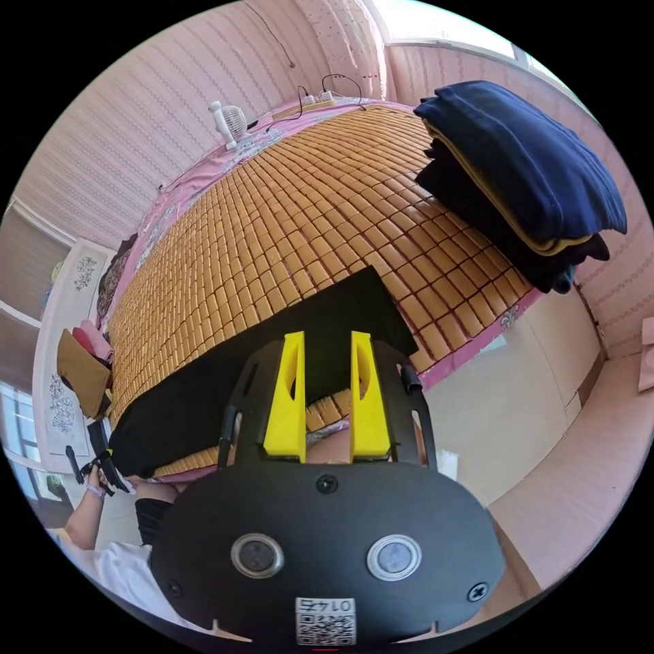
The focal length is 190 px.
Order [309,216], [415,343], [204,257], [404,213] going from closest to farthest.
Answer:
1. [415,343]
2. [404,213]
3. [309,216]
4. [204,257]

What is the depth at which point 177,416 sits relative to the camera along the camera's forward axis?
0.906ft

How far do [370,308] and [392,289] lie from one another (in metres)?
0.03

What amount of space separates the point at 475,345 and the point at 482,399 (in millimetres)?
532

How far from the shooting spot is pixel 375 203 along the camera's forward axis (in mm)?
259

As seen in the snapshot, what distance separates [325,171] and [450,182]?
26.3 cm

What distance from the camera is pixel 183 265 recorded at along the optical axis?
409 mm

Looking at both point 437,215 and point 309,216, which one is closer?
point 437,215

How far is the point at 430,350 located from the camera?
0.611ft

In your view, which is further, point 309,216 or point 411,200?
point 309,216

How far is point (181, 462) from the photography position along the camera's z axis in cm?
25.9

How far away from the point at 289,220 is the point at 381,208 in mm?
157

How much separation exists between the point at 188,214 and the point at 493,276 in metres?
0.87

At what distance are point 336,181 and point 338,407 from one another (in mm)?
383

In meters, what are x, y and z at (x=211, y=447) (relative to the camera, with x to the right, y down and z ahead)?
(-0.188, 0.191, 0.240)

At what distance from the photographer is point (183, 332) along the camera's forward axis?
0.33 meters

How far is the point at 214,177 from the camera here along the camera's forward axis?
564 mm

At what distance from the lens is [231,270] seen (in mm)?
318

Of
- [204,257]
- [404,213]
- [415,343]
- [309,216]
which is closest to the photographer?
[415,343]

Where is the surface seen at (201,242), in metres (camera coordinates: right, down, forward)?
(-0.322, -0.219, 0.405)

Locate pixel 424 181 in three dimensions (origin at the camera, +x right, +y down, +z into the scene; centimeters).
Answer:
(13.6, -20.6, 20.6)

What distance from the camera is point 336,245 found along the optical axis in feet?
0.85

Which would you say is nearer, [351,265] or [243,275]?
[351,265]
